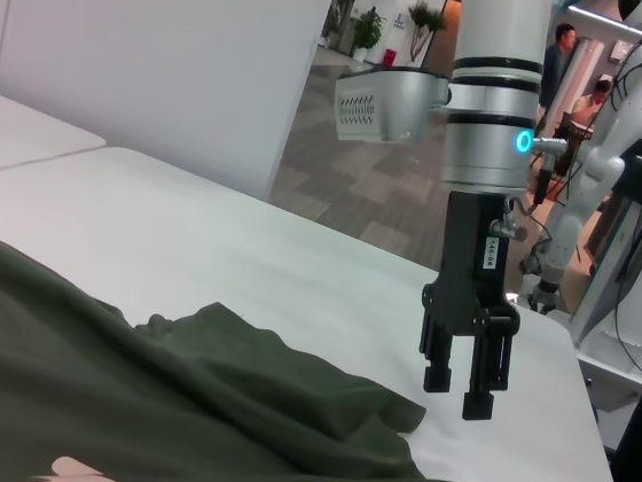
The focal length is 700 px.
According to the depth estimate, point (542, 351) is 69.2 centimetres from the camera.
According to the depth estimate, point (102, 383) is 40.2 centimetres from the camera.
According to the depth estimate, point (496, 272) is 43.1 centimetres from the camera.
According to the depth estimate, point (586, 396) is 62.5 centimetres from the camera.
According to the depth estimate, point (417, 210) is 414.3 centimetres from the camera.
